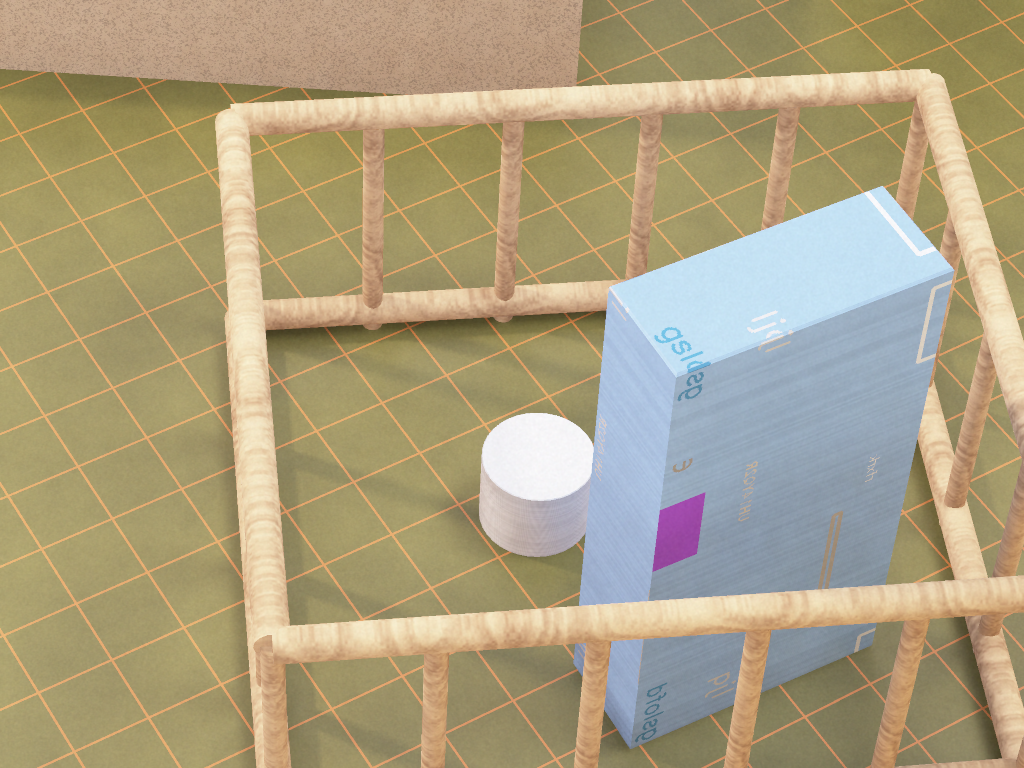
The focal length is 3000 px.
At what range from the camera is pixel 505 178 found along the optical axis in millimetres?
1051

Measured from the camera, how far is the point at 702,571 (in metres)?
0.926

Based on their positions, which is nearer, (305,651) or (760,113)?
(305,651)

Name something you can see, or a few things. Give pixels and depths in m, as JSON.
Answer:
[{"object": "cylinder", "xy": [535, 484], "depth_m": 1.016}]

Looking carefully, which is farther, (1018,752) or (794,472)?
(1018,752)

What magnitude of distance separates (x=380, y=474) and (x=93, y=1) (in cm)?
23.5

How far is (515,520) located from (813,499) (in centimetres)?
13.2

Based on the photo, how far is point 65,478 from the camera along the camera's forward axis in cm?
105.0

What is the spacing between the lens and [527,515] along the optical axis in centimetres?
101.9

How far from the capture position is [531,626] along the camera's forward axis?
2.880 ft

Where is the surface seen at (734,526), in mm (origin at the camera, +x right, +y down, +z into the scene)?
(68, 44, 917)

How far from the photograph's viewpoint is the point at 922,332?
35.09 inches

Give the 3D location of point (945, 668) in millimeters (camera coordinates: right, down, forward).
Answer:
(146, 96, 1011)

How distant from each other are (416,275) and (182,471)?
126 millimetres

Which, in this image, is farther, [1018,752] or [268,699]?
[1018,752]

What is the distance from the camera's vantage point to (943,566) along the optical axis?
3.412 ft

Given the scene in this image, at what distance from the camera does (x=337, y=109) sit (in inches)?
40.06

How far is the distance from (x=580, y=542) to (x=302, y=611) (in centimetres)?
10.0
